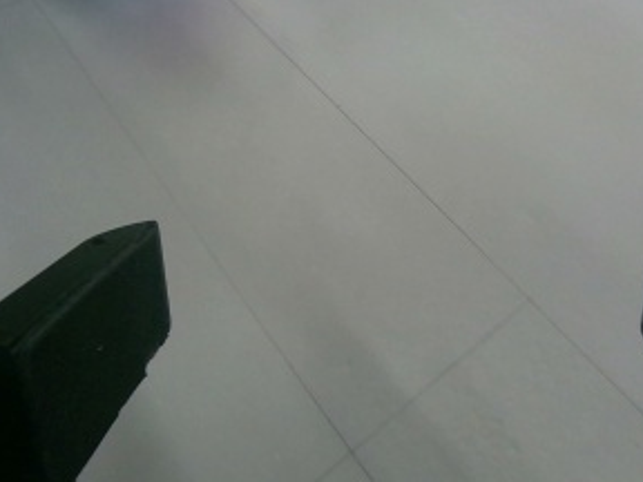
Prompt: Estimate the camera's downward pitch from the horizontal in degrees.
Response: 63

